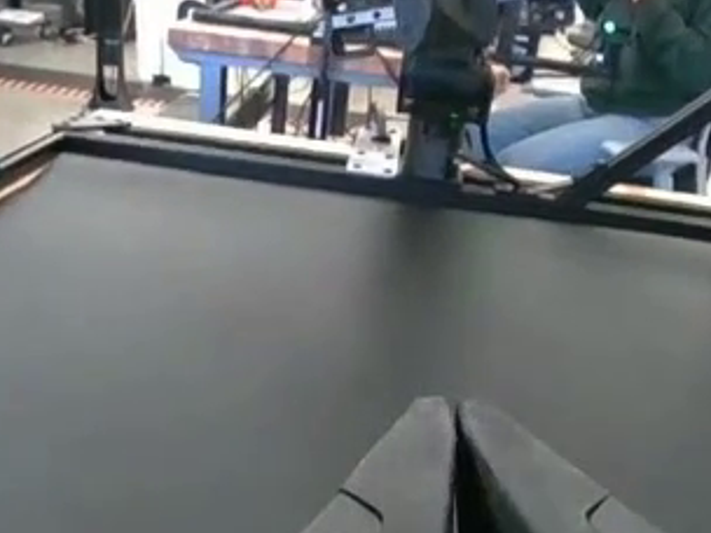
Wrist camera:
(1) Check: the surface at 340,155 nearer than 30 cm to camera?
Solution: nope
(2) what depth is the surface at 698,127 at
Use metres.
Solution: 0.704 m
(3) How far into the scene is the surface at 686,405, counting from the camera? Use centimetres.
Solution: 44.7 cm
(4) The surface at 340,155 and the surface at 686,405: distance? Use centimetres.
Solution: 46.2 cm
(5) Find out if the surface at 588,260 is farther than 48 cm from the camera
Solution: yep
